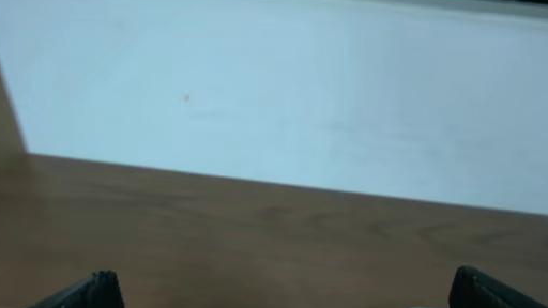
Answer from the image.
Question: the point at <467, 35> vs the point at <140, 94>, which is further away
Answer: point at <140, 94>

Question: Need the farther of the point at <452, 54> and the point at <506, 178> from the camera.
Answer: point at <506, 178>

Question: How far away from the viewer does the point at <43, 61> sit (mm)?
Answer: 632

